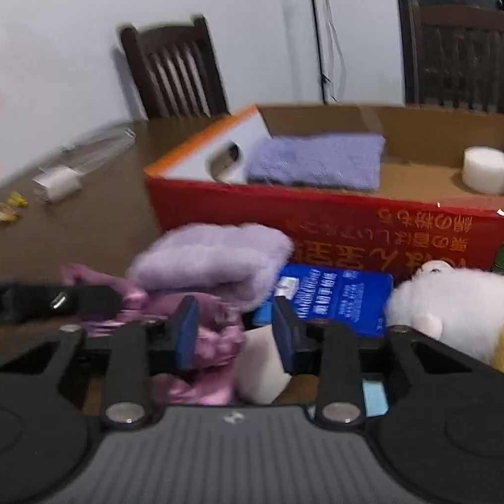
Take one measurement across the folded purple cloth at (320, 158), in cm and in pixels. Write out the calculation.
Actual size ≈ 14.2 cm
Edge pixels: (250, 153), (381, 163)
Size in pixels = √((381 - 250)² + (163 - 153)²) = 131 px
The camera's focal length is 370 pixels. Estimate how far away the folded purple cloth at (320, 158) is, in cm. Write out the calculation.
Depth = focal length × actual size / size in pixels = 370 × 14.2 / 131 = 40.1 cm
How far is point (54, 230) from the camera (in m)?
0.40
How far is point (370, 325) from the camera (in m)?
0.18
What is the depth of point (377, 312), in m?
0.18
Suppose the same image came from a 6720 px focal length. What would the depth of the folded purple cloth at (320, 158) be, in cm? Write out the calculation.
Depth = focal length × actual size / size in pixels = 6720 × 14.2 / 131 = 728.4 cm
